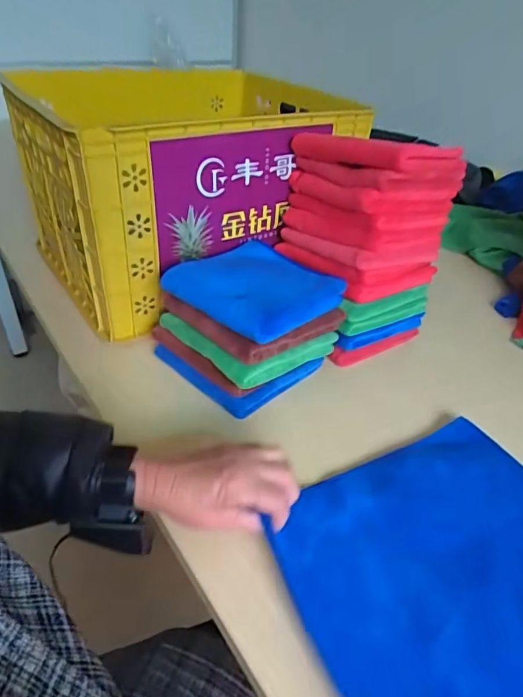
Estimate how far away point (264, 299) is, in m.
0.568
